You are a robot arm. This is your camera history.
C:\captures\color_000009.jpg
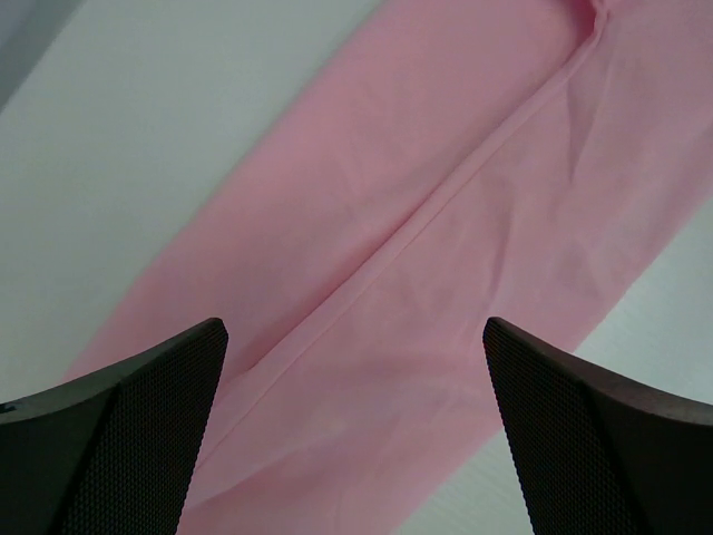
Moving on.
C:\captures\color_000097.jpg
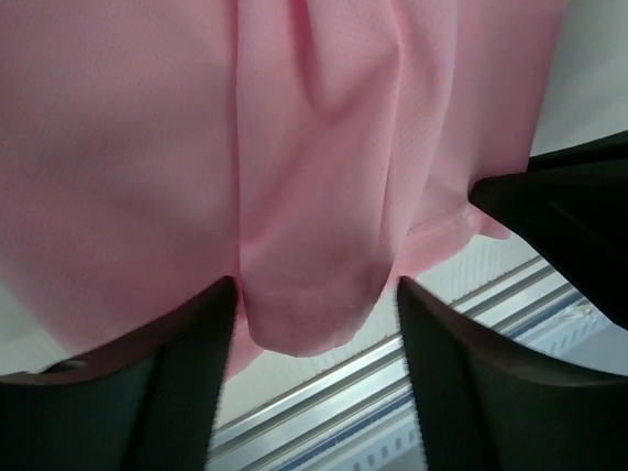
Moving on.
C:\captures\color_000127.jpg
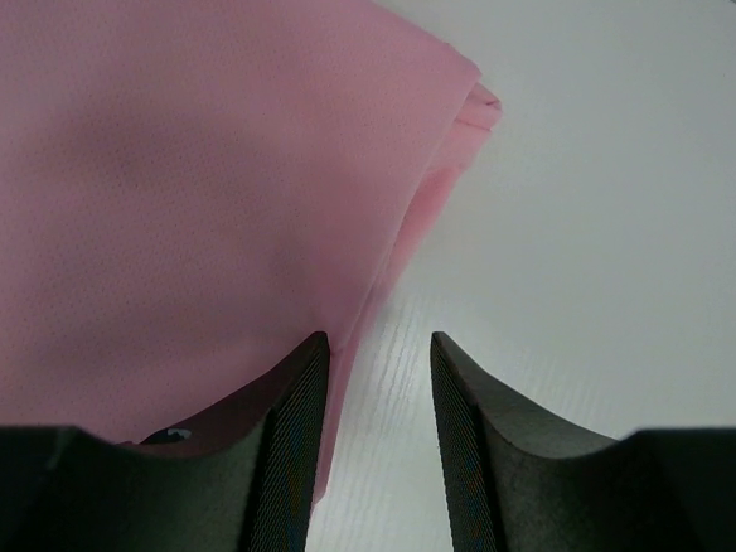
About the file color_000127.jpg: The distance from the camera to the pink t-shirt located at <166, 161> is 14 centimetres.
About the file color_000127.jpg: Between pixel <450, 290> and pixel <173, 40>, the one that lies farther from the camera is pixel <450, 290>.
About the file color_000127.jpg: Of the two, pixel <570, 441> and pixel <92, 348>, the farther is pixel <92, 348>.
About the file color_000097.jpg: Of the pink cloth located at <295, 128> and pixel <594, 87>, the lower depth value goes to the pink cloth located at <295, 128>.
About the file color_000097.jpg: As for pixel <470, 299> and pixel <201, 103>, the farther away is pixel <470, 299>.
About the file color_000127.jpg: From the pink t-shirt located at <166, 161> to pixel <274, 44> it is 5 centimetres.
